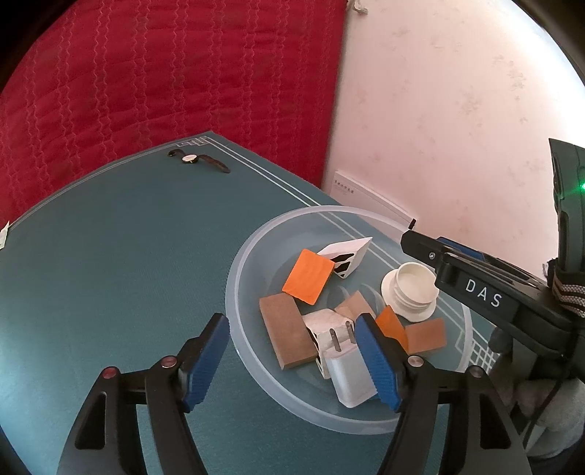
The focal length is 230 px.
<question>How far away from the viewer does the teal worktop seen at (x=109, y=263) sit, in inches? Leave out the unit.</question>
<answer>7.7</answer>
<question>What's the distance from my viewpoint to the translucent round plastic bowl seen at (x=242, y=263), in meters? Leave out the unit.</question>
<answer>0.179</answer>
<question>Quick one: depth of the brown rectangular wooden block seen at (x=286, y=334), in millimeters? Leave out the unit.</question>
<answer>159</answer>
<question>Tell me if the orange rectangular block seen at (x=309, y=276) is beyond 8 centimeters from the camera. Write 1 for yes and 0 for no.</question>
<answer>1</answer>
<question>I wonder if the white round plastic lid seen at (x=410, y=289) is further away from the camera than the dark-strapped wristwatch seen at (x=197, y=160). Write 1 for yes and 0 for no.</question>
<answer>0</answer>
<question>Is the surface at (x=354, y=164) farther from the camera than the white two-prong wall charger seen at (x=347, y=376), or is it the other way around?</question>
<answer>surface at (x=354, y=164)</answer>
